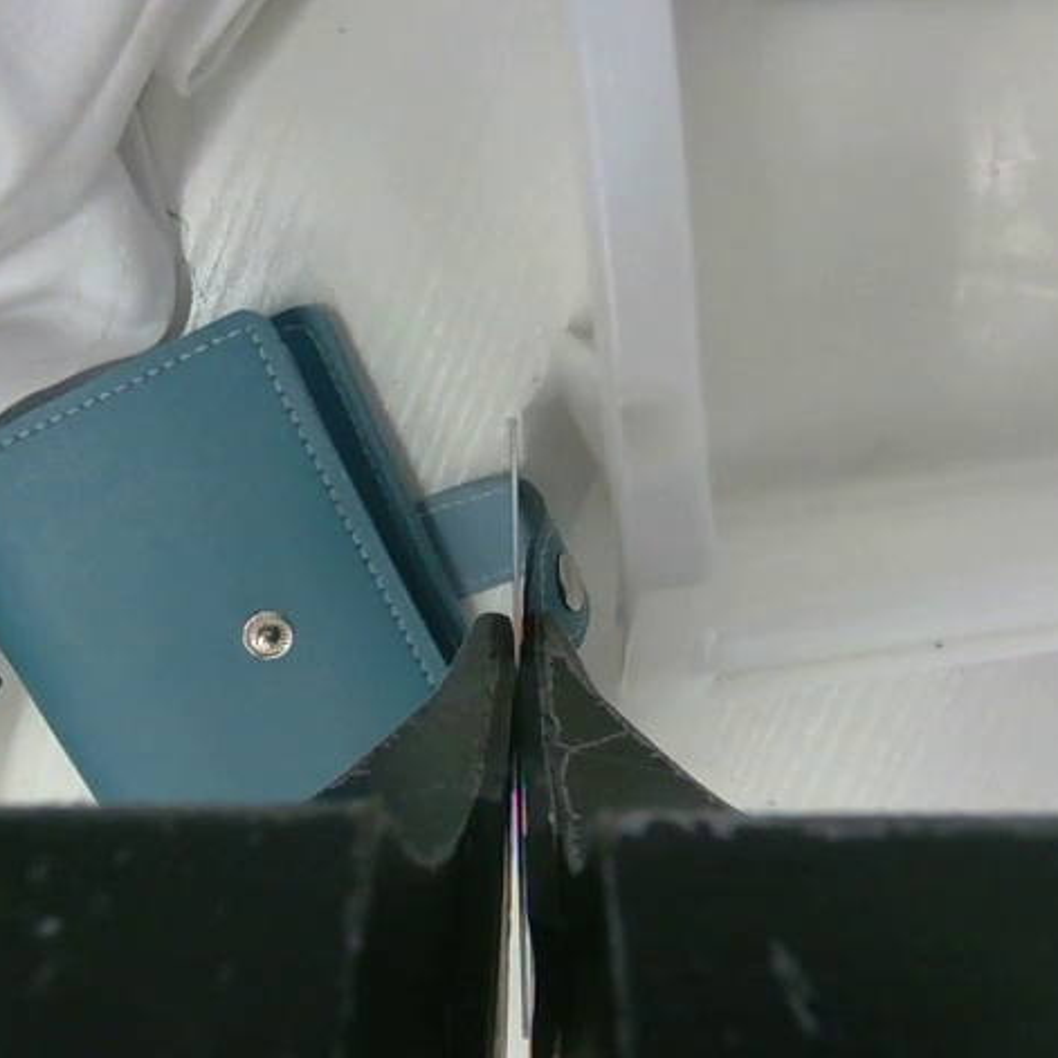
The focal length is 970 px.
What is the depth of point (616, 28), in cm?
9.6
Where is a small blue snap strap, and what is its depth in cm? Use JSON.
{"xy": [490, 529], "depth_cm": 18.5}
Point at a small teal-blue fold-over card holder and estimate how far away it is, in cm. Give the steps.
Location: (176, 587)
Edges: (28, 684), (391, 459)
Size in pixels = √((391 - 28)² + (684 - 459)²) = 427 px
Physical size ≈ 7.7 cm
Distance from the camera = focal length × physical size / size in pixels = 970 × 7.7 / 427 = 17.5 cm
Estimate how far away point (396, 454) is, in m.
0.184
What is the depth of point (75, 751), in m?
0.179
